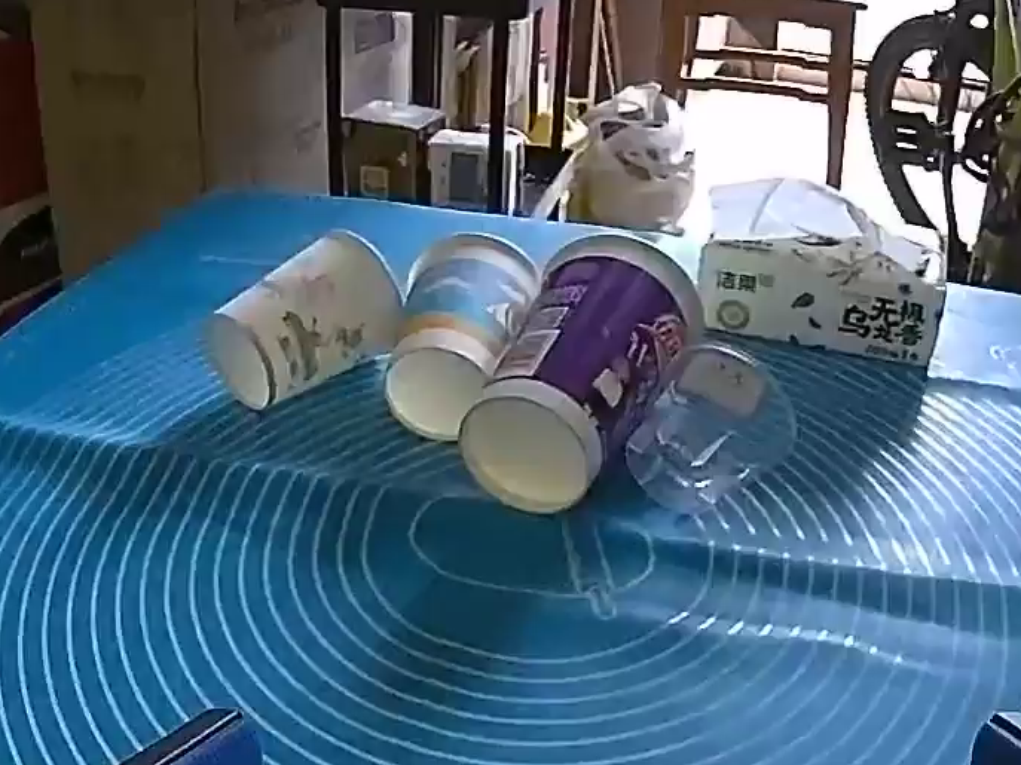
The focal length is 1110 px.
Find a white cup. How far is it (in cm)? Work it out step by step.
Pixel: (326, 312)
Opposite edges: (223, 377), (388, 271)
Size in the image = sqrt((388 - 223)^2 + (377 - 271)^2) = 196 px
True size: about 9.0 cm
Depth = focal length * true size / size in the image = 1110 * 9.0 / 196 = 51.0 cm
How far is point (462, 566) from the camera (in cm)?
40.8
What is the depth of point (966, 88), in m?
1.622
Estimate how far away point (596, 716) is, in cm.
34.8
